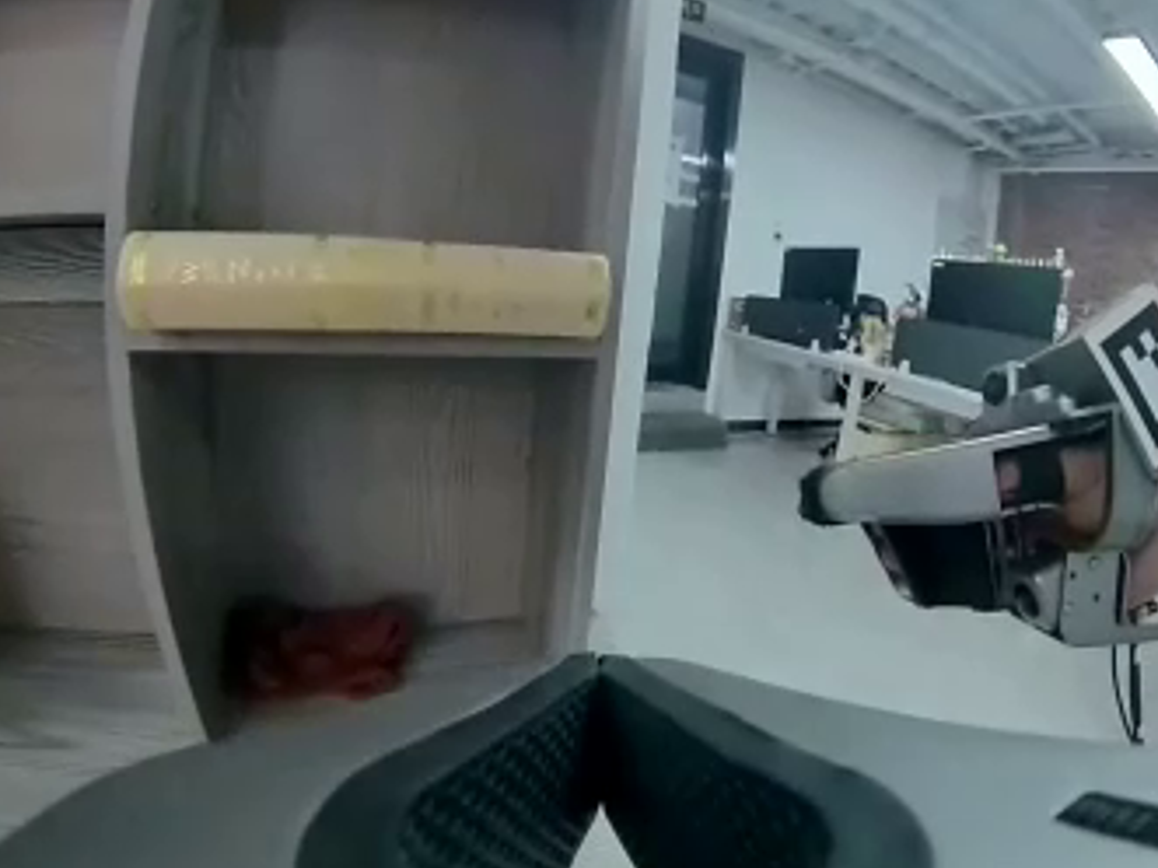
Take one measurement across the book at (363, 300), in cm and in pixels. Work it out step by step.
True span ≈ 4.4 cm
Opposite edges: (362, 339), (365, 241)
Span in pixels = sqrt((365 - 362)^2 + (339 - 241)^2) = 98 px
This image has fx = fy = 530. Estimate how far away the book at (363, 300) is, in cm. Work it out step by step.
Depth = focal length * true span / span in pixels = 530 * 4.4 / 98 = 23.8 cm
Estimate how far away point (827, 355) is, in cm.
293.0
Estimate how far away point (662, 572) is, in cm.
204.9
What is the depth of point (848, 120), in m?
3.751
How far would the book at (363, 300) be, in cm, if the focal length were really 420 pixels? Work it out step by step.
Depth = focal length * true span / span in pixels = 420 * 4.4 / 98 = 18.9 cm
